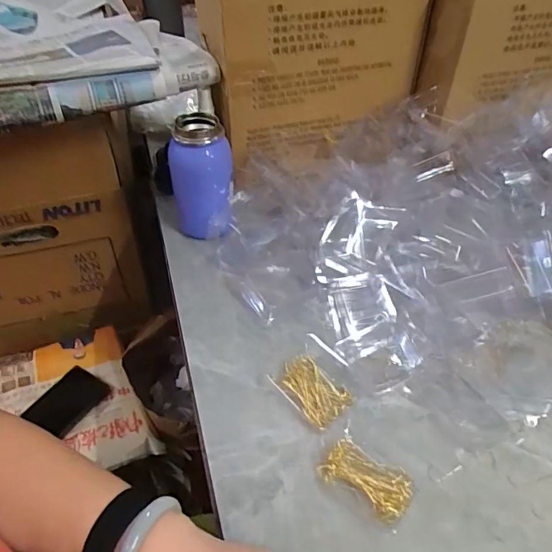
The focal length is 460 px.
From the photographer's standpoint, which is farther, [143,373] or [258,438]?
[143,373]

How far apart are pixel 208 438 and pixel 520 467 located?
0.882ft

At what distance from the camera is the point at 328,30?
57.4 cm

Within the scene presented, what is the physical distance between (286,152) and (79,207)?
33.0 centimetres

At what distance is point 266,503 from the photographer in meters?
0.363

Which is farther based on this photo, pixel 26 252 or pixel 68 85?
pixel 26 252

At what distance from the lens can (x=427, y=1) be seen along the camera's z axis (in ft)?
1.944

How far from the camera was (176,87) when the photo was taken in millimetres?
576

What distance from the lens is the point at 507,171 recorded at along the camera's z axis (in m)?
0.604

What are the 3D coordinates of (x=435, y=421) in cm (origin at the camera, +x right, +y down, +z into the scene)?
(14.5, 13.2, 41.7)

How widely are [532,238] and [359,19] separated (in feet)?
1.126

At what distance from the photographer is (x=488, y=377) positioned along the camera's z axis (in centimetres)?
44.6

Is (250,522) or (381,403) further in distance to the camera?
(381,403)

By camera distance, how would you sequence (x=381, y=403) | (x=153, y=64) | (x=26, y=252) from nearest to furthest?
(x=381, y=403) → (x=153, y=64) → (x=26, y=252)

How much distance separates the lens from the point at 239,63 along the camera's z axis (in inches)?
22.55

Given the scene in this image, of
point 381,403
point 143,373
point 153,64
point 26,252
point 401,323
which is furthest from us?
point 143,373

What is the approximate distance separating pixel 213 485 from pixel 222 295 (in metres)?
0.213

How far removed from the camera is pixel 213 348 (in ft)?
1.542

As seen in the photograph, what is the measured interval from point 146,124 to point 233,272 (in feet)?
1.243

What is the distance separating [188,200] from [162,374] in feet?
1.391

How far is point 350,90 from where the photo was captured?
0.646m

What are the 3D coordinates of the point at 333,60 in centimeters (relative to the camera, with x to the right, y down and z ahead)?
(7.6, -28.7, 60.6)

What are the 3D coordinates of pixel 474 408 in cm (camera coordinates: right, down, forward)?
(18.6, 12.4, 42.8)
